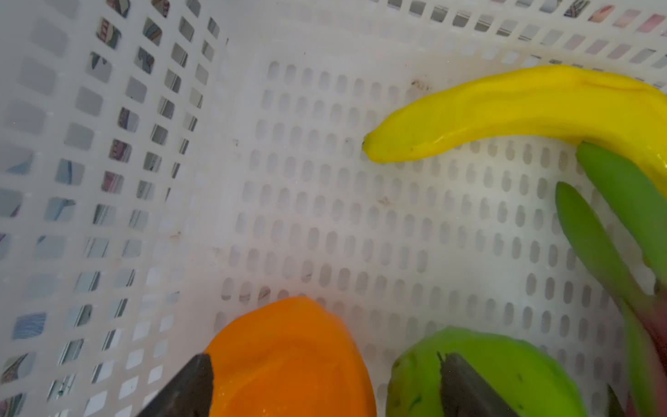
depth from camera for point (548, 157)
Measure in centimetres.
Answer: 16.2 centimetres
Find the distance between point (521, 65) and point (92, 153). Measure in centimetres.
Answer: 18.7 centimetres
What's the range from the camera to point (448, 52) in centimetres?
Answer: 15.6 centimetres
distance camera point (558, 184)
Measure in centimetres.
Answer: 16.0 centimetres
Compute the depth of point (521, 65) in camera coordinates. Measure in centimetres.
Answer: 15.4 centimetres
How far does point (92, 153) lie from the point of view of this shot in centimetres?
Answer: 9.3 centimetres
If I'm looking through this camera, how far away is point (180, 247) in centimetres?
Answer: 14.6 centimetres
